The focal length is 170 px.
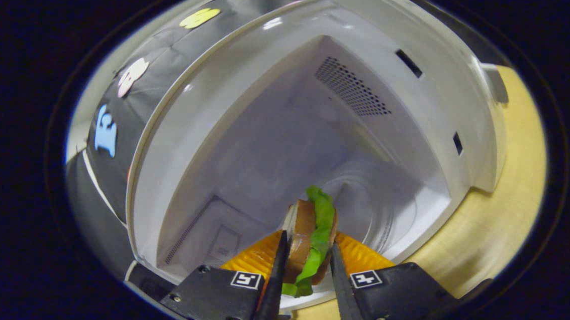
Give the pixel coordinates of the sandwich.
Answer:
(310, 245)

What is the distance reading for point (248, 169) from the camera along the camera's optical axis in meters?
0.353

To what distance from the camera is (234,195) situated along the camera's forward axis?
0.362 meters

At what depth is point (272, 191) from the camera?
0.366 meters

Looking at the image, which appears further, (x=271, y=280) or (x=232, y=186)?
(x=232, y=186)

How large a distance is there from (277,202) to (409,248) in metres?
0.304

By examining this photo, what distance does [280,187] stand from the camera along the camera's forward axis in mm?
365

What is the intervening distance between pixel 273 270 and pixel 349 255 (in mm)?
46

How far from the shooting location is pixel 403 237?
0.117 meters

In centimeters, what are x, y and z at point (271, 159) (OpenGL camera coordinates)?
(-3.0, 0.2, -34.7)

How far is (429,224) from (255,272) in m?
0.166

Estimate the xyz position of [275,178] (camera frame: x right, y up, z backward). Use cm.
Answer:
(-2.2, -4.7, -36.0)

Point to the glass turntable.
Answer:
[375,200]

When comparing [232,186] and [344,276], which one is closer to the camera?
[344,276]

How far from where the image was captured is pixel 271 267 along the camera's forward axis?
0.228ft

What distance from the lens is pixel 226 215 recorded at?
1.153 feet

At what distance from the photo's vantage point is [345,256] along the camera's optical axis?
0.075 m
